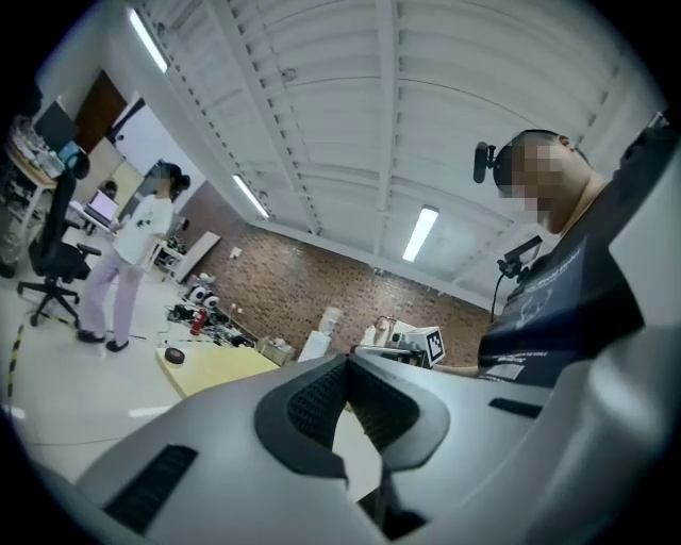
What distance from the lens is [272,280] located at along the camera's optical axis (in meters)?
3.479

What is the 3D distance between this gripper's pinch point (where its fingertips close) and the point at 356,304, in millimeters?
3011

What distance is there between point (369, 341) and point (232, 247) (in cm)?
432.4

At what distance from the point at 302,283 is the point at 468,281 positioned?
11.644ft

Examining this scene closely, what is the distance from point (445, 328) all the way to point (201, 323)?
13.433 feet

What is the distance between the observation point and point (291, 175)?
2292mm

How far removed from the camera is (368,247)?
3.552 m

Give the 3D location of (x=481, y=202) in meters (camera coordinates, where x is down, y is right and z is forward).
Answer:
(-0.859, 1.632, 1.477)

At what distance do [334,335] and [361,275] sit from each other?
4.298ft

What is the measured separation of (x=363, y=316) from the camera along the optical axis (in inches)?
116.81

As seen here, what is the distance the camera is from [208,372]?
0.456 metres

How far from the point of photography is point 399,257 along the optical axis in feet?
11.053

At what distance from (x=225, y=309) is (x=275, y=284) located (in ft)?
4.875

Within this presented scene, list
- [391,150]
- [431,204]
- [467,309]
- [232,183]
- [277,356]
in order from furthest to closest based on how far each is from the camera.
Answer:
[232,183], [467,309], [277,356], [431,204], [391,150]

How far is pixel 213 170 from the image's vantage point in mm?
2570

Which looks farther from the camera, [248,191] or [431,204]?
[248,191]

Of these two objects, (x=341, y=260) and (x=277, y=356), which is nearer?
(x=277, y=356)

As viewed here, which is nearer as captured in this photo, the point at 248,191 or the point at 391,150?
the point at 391,150

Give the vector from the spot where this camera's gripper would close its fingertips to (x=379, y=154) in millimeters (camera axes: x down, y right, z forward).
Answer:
(-1441, 395, 1476)

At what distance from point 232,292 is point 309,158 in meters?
3.430

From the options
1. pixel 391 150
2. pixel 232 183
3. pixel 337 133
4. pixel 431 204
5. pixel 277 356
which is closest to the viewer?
pixel 391 150

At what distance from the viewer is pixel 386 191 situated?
182.9cm

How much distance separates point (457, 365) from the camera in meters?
2.397

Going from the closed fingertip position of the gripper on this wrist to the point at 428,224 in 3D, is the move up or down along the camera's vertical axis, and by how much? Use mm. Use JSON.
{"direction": "up", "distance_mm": 637}

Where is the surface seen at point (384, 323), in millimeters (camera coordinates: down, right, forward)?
(760, 631, 2424)

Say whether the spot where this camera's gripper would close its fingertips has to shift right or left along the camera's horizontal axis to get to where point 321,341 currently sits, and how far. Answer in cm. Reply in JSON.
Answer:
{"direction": "left", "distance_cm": 38.8}

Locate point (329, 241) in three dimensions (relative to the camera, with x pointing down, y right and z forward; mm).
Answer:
(-777, -347, 3654)
